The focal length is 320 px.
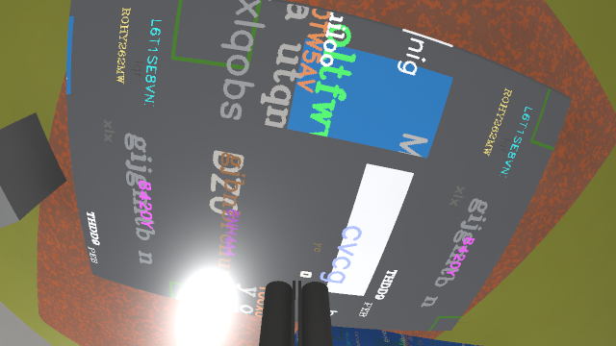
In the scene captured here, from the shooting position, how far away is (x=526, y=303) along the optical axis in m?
0.213

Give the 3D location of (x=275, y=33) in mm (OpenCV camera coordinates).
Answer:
(-12, -52, 112)

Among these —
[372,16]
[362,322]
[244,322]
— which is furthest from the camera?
[244,322]

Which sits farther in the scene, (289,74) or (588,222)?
(588,222)

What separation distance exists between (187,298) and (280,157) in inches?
4.23

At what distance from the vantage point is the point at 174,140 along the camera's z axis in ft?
0.425

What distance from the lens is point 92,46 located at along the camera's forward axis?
4.34 inches

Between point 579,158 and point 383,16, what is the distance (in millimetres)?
157

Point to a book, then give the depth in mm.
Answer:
(297, 157), 133 mm

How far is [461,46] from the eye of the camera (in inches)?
5.17

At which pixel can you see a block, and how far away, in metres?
[25,169], 0.128 metres

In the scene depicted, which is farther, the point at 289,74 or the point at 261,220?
the point at 261,220

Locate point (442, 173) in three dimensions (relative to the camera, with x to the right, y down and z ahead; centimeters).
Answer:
(6.1, 0.0, 13.7)

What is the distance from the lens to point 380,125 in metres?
0.128

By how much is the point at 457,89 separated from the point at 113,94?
0.485 feet

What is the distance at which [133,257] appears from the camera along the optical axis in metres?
0.158

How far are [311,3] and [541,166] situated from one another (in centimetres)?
13.9

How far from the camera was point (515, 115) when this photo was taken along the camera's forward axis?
0.125 metres

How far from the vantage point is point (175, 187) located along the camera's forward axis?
0.139 m
